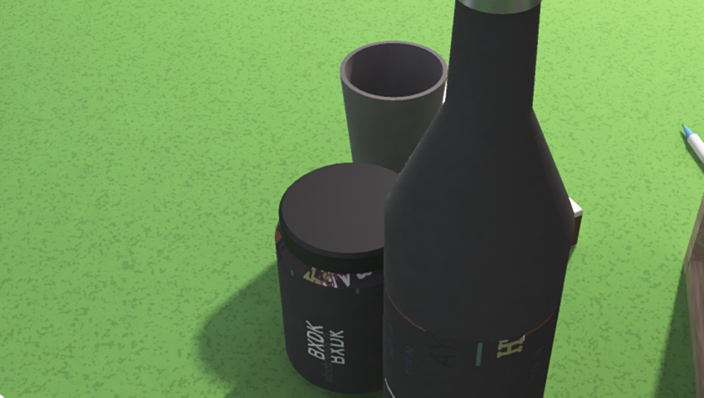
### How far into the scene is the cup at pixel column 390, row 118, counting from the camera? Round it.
58cm

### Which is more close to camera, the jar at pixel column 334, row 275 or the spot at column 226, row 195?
the jar at pixel column 334, row 275

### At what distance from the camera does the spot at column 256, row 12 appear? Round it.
87cm

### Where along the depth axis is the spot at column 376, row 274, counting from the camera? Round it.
48cm

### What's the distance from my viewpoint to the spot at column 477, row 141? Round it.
33cm

